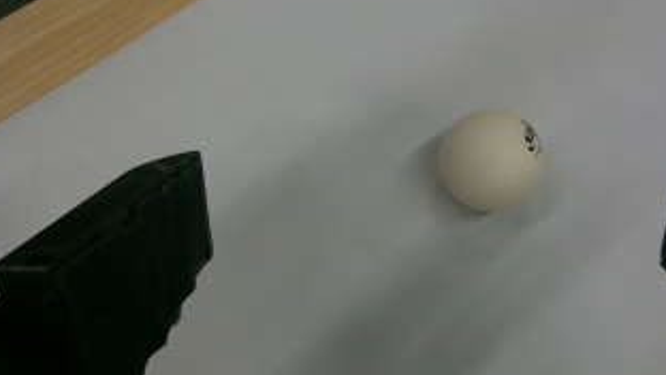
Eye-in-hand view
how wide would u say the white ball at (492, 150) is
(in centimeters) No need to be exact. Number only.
4
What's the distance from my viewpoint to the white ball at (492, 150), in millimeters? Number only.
166
